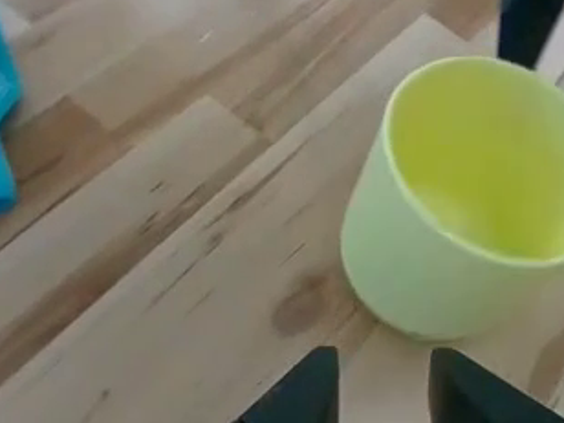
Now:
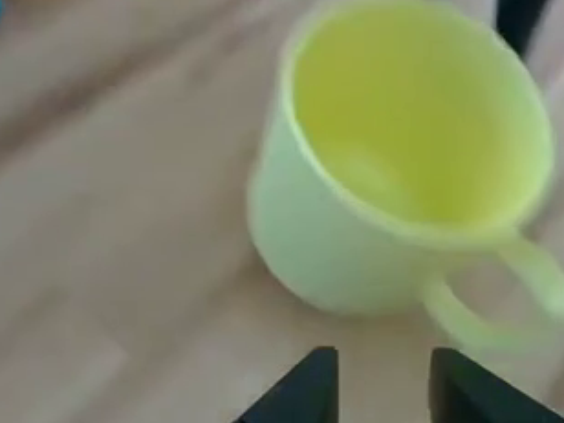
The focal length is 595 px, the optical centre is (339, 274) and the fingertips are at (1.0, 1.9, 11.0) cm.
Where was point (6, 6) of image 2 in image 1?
[20, 197]
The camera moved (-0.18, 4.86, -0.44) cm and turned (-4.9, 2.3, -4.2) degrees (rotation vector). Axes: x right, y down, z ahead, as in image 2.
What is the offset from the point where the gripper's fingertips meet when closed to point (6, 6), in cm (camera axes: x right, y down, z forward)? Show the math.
In image 1: (20, 197)
Lens distortion: small
With the camera's turn undone = (20, 197) rotated by (4.9, -2.3, 4.2) degrees = (-8, 117)
Disparity in y = 117 - 6 = 111 px
Pixels from centre = 117 - 274 = -157 px
Depth = (focal length * move down - pixels from centre * move ahead) / disparity = (595 * 4.86 - (-157) * (-0.44)) / 111 = (2891.7 - 69.08) / 111 = 2822.62 / 111 = 25.4 cm
Right of the camera ≈ -14.4 cm
Down from the camera ≈ -11.6 cm
Offset = (right, down, depth) - fingertips = (-14.4, -11.6, 25.4) - (1.0, 1.9, 11.0) = (-15.4, -13.5, 14.4) cm
Between the fingers? no
